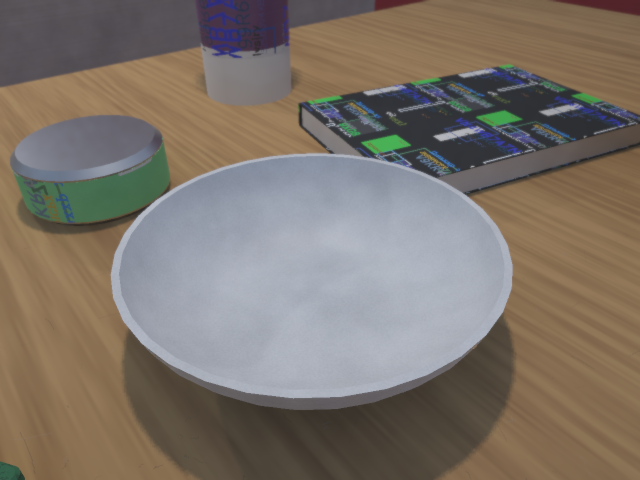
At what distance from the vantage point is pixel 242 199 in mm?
273

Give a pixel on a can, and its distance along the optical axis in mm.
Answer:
(91, 169), 277 mm

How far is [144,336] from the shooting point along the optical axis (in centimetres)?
17.2

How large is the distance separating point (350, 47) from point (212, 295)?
1.413ft

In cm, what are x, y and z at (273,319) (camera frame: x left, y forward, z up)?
(2.0, 22.7, -3.5)

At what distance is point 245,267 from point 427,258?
8.9 centimetres

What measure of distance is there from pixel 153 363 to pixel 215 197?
9.0 cm

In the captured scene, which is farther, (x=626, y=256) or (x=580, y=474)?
(x=626, y=256)

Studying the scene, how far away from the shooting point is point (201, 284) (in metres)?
0.239

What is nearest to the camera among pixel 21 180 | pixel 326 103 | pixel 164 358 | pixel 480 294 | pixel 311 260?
pixel 164 358

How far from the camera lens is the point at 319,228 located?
27.6 cm

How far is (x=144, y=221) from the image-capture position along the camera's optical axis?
0.230 meters

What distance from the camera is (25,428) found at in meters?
0.188

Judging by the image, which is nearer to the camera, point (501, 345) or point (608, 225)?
point (501, 345)

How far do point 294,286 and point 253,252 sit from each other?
33 mm

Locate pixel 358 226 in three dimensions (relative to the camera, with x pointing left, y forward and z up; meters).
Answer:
(-0.020, 0.273, 0.007)

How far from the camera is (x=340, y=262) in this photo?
0.260 meters

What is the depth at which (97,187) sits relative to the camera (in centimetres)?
28.0
